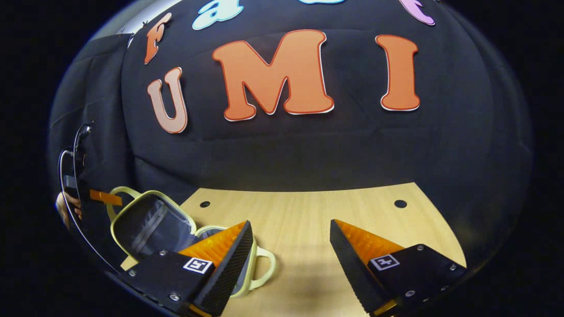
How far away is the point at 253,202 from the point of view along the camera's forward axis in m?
0.658

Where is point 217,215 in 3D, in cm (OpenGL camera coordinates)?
(-26.0, -26.2, -59.5)

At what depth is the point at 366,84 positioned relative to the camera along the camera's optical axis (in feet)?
1.281

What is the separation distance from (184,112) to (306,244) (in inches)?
26.44

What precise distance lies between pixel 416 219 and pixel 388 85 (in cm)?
49.8

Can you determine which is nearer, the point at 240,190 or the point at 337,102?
the point at 337,102

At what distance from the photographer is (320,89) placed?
0.427m

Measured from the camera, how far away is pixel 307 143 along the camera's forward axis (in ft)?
1.733

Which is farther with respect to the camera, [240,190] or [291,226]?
[240,190]

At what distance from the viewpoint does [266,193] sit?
2.320 ft

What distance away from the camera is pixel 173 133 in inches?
23.86

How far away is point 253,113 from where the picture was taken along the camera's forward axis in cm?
50.3

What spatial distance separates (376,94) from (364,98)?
0.045m

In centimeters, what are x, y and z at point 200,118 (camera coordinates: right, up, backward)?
(-30.4, 16.6, -54.2)

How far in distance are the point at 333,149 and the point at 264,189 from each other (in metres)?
0.341

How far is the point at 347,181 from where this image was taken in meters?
0.586

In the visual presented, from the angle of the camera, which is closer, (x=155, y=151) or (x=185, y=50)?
(x=185, y=50)
